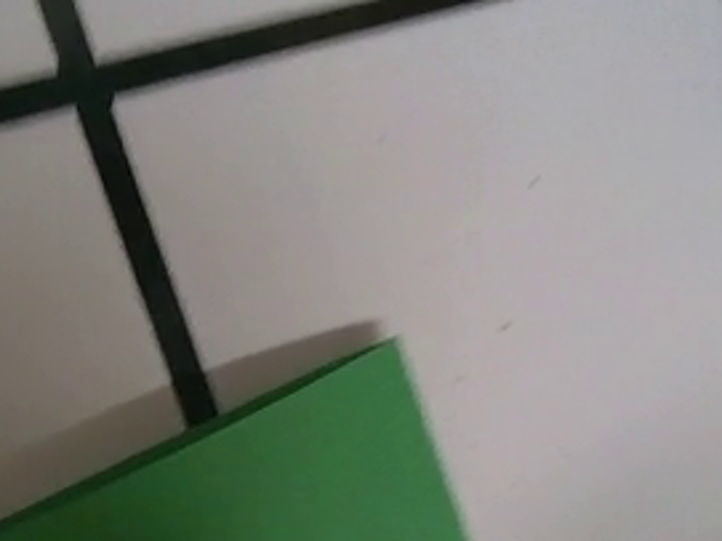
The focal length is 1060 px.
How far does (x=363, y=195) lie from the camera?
0.121 meters

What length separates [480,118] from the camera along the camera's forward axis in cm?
13.1

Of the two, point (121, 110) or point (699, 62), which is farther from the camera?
point (699, 62)

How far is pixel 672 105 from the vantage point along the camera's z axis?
0.151 metres

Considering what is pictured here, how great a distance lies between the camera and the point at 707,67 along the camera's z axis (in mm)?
155

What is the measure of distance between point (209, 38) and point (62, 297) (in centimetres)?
3.1

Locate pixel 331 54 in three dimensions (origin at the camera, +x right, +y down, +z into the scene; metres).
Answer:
(-0.003, -0.024, 0.121)

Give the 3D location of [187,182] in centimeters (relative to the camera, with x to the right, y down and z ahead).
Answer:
(-1.8, -0.9, 11.0)

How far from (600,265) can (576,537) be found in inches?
1.42

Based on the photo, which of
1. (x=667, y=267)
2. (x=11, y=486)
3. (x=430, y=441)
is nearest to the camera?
(x=11, y=486)

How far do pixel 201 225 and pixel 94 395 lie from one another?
21mm

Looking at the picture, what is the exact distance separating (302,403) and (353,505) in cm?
1.3

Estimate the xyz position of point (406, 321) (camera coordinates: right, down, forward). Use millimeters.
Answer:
(5, 6, 123)

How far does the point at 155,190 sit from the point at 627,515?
0.078 m

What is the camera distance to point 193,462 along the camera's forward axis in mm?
104

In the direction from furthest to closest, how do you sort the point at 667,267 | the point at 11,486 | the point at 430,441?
the point at 667,267
the point at 430,441
the point at 11,486

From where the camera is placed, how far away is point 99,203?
10.5cm

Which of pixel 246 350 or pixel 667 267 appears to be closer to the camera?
pixel 246 350

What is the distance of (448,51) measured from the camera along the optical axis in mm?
130

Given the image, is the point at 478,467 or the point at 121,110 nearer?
the point at 121,110

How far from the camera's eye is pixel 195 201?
0.361 ft

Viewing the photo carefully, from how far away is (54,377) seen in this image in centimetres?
10.1

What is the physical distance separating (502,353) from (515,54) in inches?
1.46
